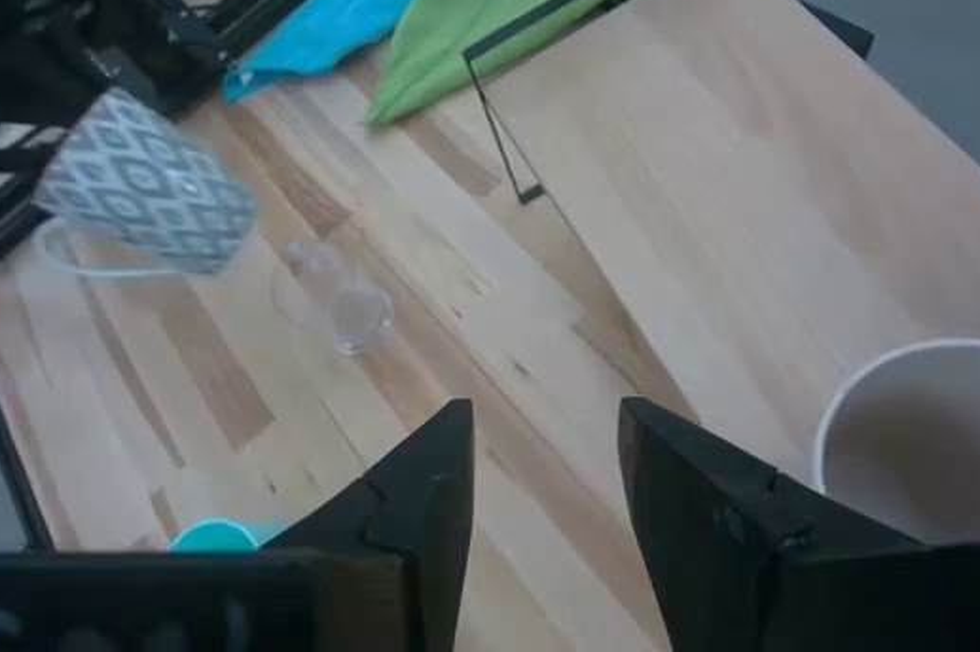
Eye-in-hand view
Q1. To stretch a string straight from the camera to one object, which needs the longer string, the white cup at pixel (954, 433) or the patterned mug?
A1. the patterned mug

Q2. If the image gets a direction arrow showing which way the white cup must move to reach the gripper, does it point left or right?
A2. left

Q3. If a gripper meant to grasp the leftmost of the patterned mug or the white cup in the image slipped onto the other one, which did it end up grasping?
A3. the white cup

Q4. Would panning the wrist camera slightly right bring the patterned mug nearer the image centre?
A4. no

Q5. Once the picture is rotated 180 degrees, which would have the larger top-origin y pixel value, the white cup or the patterned mug?
A5. the patterned mug

Q6. Using the usual image convention with the origin at the top-left corner, which has a greater row index: the white cup or the patterned mug?
A6. the white cup

